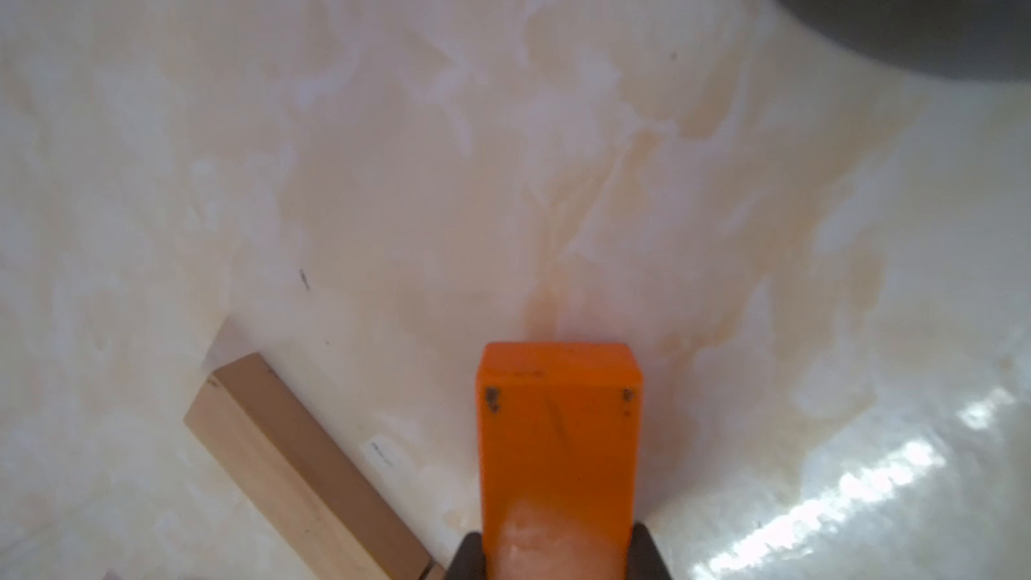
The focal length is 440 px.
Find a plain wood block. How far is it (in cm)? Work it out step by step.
Location: (292, 469)
Edge pixels: (269, 519), (344, 454)
Span in pixels = √((344 − 269)² + (519 − 454)²) = 99 px
Real span ≈ 2.8 cm
Distance = focal length × real span / span in pixels = 440 × 2.8 / 99 = 12.4 cm
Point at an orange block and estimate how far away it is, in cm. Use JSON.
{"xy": [559, 396], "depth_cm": 7.2}
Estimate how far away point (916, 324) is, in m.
0.073
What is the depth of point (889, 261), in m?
0.072
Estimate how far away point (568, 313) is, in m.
0.092
